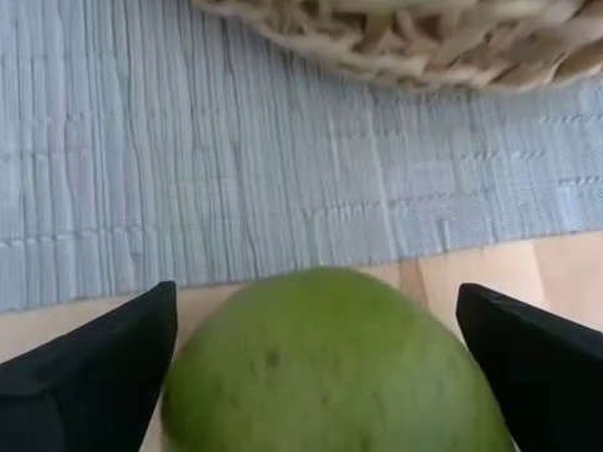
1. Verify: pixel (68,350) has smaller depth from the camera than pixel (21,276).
yes
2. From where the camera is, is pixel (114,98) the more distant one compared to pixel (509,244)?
no
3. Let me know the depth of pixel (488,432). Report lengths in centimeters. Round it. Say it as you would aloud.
seven centimetres
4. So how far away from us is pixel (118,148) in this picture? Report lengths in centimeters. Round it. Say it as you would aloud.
twelve centimetres
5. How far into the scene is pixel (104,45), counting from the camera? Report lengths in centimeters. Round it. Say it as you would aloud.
twelve centimetres
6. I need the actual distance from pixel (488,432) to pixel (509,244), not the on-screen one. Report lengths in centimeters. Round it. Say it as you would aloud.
nine centimetres
